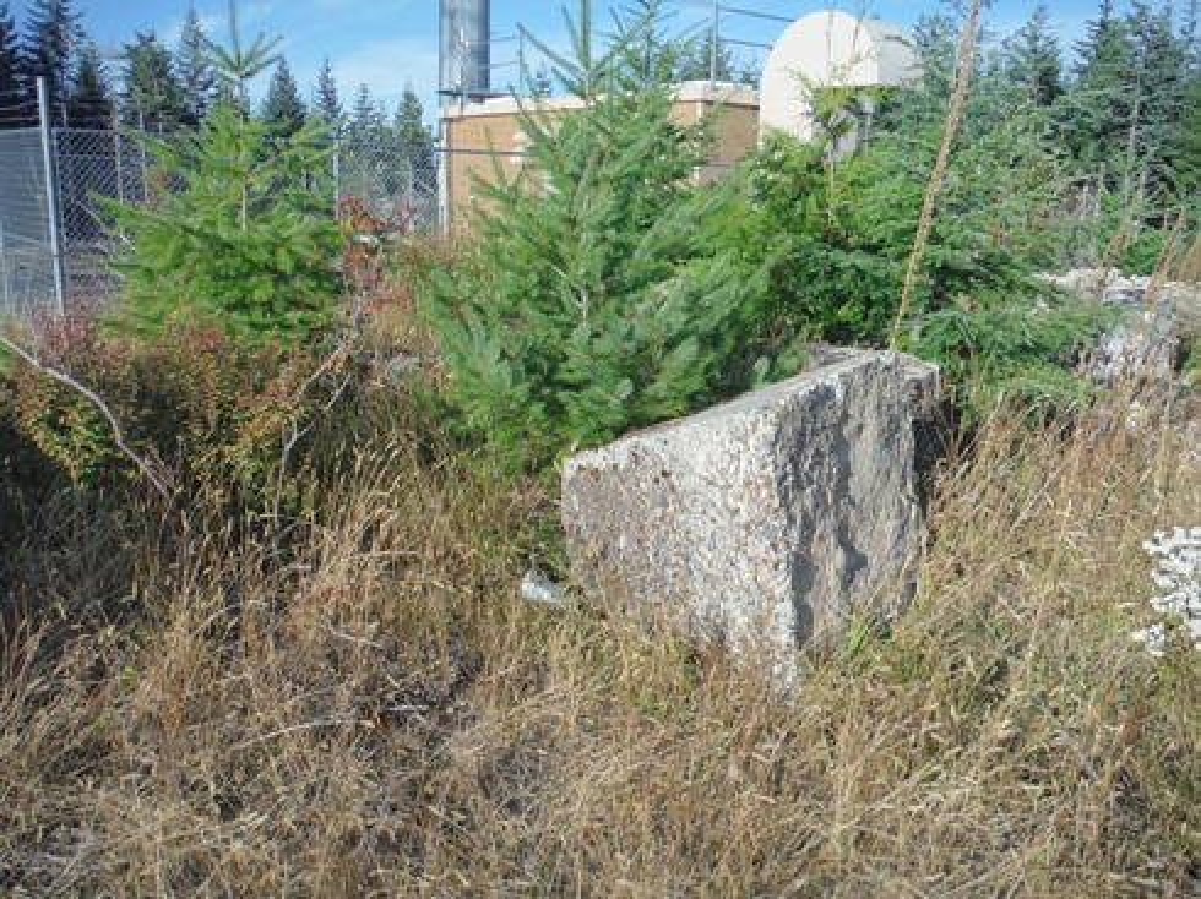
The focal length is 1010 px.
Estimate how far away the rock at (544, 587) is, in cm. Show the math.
Edge pixels: (521, 579), (565, 604)
Real size ≈ 16.4 cm
Apparent size = √((565 - 521)² + (604 - 579)²) = 51 px
Distance = focal length × real size / apparent size = 1010 × 16.4 / 51 = 324.8 cm
